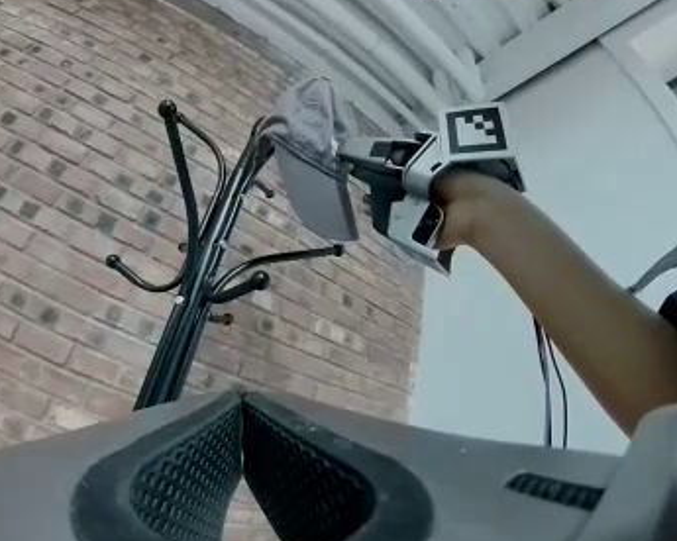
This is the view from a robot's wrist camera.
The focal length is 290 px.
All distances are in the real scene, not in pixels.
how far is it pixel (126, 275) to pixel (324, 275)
647 millimetres.
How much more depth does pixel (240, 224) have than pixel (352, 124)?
383 millimetres.
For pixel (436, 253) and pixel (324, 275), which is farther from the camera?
Pixel (324, 275).
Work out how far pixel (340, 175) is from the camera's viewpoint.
350 millimetres.
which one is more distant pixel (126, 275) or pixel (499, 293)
Pixel (499, 293).
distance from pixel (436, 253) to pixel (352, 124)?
201 millimetres.
